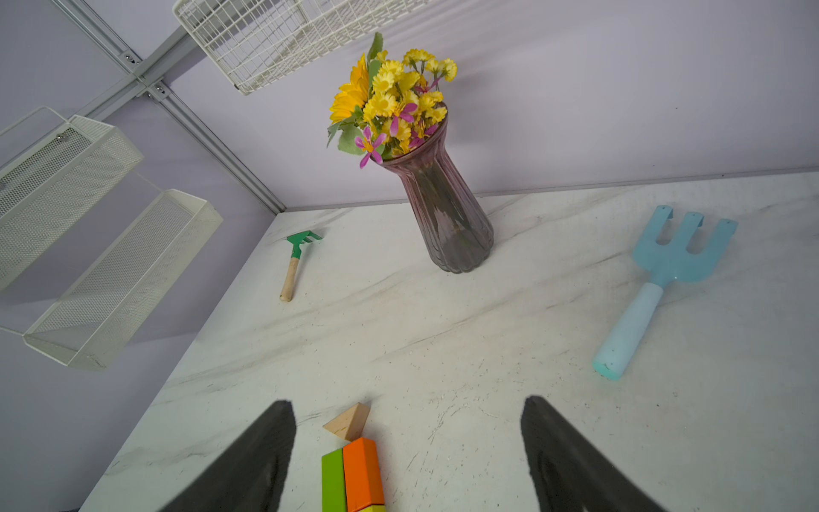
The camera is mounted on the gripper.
**Question:** Where's the tan triangle at (345, 425) relative to you, gripper frame, all three ways?
A. 0.074 metres to the left; 0.250 metres down; 0.163 metres forward
B. 0.074 metres to the right; 0.250 metres down; 0.163 metres forward
C. 0.074 metres to the right; 0.250 metres up; 0.163 metres forward
D. 0.074 metres to the left; 0.250 metres up; 0.163 metres forward
**Answer:** A.

